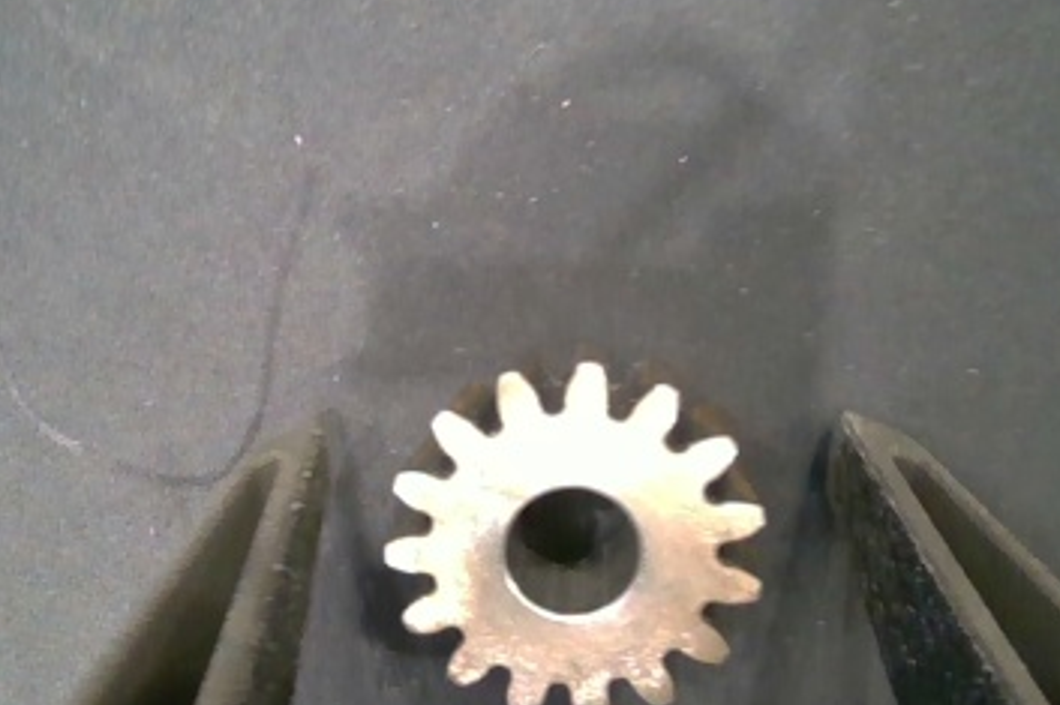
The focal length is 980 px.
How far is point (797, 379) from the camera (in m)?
0.124
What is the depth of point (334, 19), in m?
0.119
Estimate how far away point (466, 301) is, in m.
0.126
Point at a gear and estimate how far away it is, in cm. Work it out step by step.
Pixel: (572, 547)
Endpoints: (558, 681), (596, 365)
Apparent size = √((596 - 558)² + (681 - 365)²) = 318 px
Physical size ≈ 3.7 cm
Depth = focal length · physical size / apparent size = 980 · 3.7 / 318 = 11.4 cm
